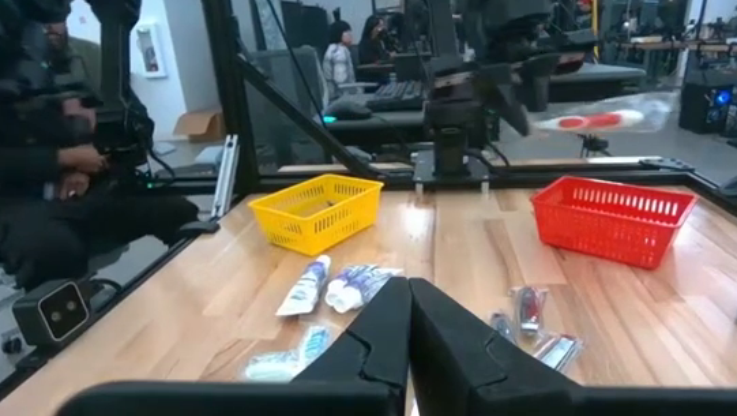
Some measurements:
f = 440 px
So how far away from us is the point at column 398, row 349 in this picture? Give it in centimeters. 6.8 centimeters
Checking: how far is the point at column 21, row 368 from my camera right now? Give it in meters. 0.373 meters
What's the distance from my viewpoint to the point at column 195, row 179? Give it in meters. 0.842 meters
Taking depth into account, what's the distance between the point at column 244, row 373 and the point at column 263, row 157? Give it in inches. 22.8 inches
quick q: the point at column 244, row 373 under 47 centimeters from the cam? yes
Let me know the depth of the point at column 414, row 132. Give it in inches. 41.6 inches
